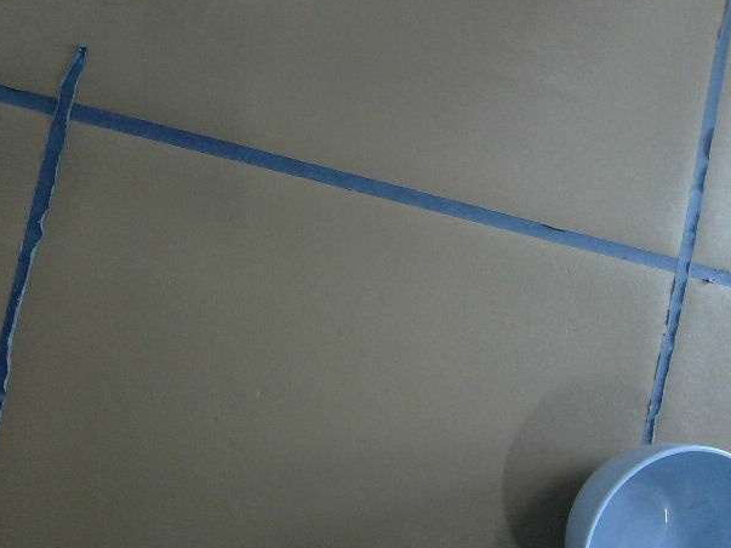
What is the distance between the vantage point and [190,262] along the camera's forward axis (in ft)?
1.084

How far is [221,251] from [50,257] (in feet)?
0.309

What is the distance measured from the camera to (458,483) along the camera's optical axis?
14.12 inches

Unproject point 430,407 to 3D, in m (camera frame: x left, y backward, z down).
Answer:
(-0.041, -0.356, 0.085)

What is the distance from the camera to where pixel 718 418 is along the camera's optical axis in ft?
1.287

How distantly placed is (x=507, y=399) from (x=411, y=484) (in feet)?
0.269

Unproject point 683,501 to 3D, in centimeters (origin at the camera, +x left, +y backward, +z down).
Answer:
(-20.8, -36.7, 14.9)

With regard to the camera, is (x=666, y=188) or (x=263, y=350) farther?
(x=666, y=188)

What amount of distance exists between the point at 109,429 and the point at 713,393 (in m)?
0.396

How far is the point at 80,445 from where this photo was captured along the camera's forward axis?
1.047 feet

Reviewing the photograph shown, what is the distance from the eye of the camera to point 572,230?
373 mm

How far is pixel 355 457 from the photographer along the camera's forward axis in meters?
0.348

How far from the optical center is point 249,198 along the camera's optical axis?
1.104 feet

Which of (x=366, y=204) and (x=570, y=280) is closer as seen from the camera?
(x=366, y=204)

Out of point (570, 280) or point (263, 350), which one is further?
point (570, 280)

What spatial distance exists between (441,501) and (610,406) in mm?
130

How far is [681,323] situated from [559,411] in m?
0.107

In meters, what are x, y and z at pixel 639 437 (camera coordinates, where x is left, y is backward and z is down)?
(-0.186, -0.381, 0.111)

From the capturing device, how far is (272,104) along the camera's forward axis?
1.112 ft

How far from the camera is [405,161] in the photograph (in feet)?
1.160

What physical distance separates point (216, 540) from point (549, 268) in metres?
0.267
